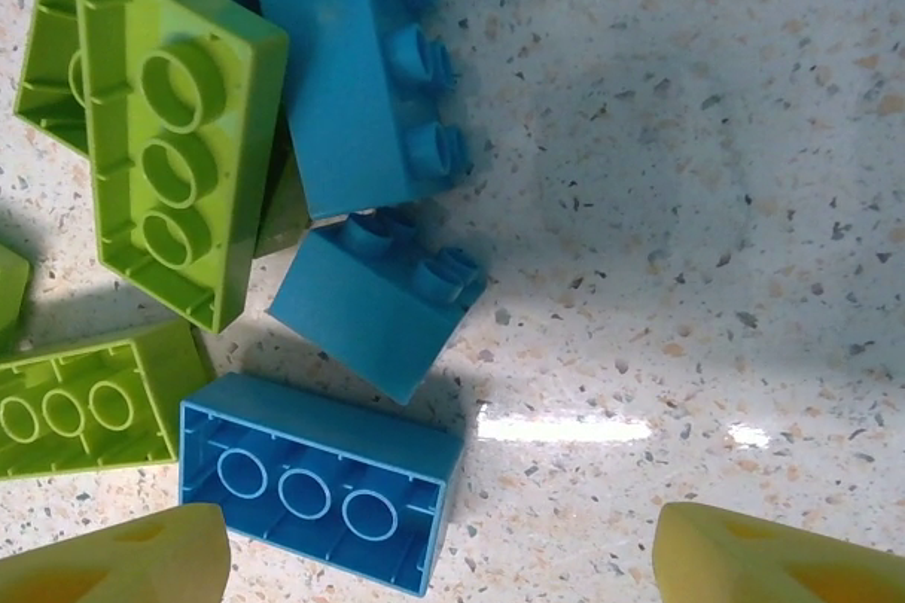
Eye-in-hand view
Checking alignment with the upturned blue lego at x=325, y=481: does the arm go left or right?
left

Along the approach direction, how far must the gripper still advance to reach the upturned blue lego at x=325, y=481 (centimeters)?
3.1cm

